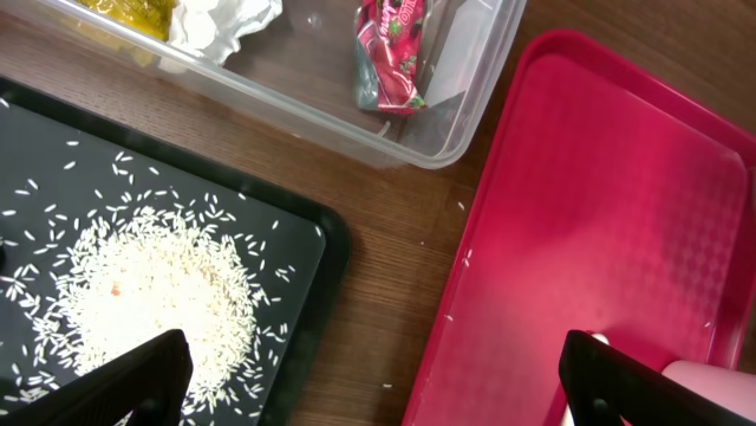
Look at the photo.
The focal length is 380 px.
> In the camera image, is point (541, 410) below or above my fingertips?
below
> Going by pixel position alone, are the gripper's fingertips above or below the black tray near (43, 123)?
below
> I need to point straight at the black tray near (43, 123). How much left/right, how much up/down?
19.4 centimetres left, then 2.3 centimetres up
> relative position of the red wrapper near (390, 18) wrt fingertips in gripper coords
0.8 centimetres right, then 7.7 centimetres up, then 20.9 centimetres forward
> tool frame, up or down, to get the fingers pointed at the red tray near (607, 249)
down
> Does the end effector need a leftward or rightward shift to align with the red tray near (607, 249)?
right
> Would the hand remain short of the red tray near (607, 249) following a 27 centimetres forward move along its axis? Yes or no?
no
